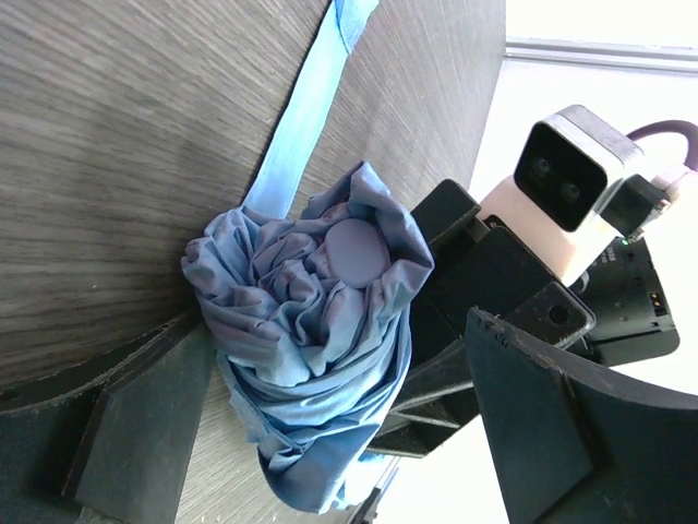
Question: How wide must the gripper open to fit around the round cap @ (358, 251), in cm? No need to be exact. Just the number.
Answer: 2

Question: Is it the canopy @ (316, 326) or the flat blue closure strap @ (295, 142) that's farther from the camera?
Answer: flat blue closure strap

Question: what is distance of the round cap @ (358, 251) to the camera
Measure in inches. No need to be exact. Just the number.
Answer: 5

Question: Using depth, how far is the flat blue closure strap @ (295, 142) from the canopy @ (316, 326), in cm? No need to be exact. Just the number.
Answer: 9

